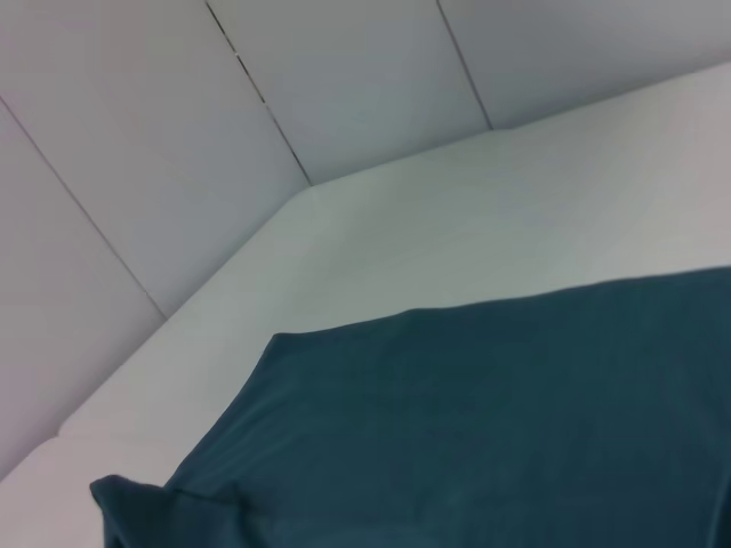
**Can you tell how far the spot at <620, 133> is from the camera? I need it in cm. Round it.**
77 centimeters or so.

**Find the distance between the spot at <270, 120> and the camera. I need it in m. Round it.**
I'd say 1.20 meters.

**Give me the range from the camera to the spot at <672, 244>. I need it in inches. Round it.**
21 inches or so.

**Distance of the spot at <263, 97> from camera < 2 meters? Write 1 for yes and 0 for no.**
1

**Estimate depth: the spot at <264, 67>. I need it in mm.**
The depth is 1138 millimeters.

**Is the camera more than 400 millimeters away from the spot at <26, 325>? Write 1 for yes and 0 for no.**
1

